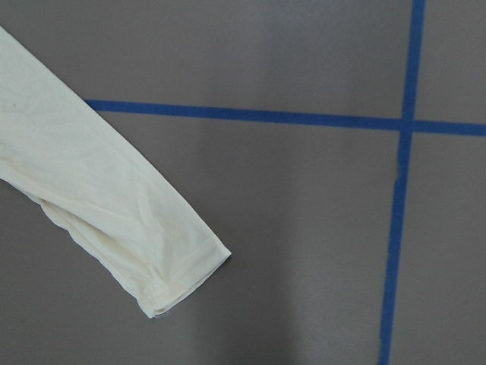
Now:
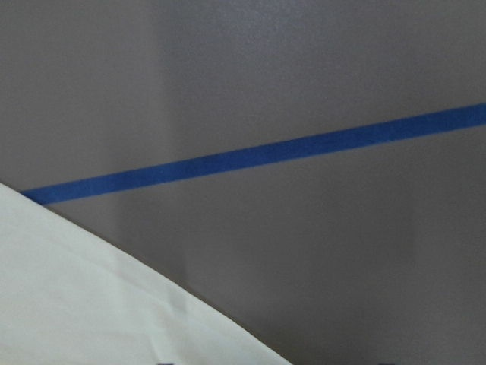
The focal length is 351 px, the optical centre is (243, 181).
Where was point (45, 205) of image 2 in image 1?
[96, 111]
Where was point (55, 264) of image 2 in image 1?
[94, 146]
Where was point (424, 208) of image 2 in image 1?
[305, 164]
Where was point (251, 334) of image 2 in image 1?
[195, 212]
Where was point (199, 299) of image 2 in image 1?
[171, 185]
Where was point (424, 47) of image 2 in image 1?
[329, 76]
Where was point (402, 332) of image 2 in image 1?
[276, 229]
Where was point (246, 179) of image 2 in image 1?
[214, 125]
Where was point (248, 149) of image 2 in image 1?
[220, 108]
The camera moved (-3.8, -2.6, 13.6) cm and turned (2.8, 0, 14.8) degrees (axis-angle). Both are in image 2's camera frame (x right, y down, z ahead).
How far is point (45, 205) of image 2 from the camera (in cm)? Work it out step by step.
In image 1: (96, 111)
Lens distortion: small
Without the rotation = (96, 111) rotated by (-2.8, 0, -14.8) degrees = (86, 168)
Parallax in x = 86 - 45 = 41 px
Pixels from centre = 86 - 243 = -157 px
Depth = (focal length * move right - pixels from centre * move ahead) / parallax = (351 * (-3.8) - (-157) * 13.6) / 41 = (-1333.8 - (-2135.2)) / 41 = 801.4 / 41 = 19.5 cm
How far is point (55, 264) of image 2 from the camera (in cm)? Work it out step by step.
In image 1: (94, 146)
Lens distortion: small
Without the rotation = (94, 146) rotated by (-2.8, 0, -14.8) degrees = (92, 202)
Parallax in y = 202 - 264 = -62 px
Pixels from centre = 202 - 181 = 21 px
Depth = (focal length * move down - pixels from centre * move ahead) / parallax = (351 * (-2.6) - 21 * 13.6) / (-62) = (-912.6 - 285.6) / (-62) = -1198.2 / (-62) = 19.3 cm
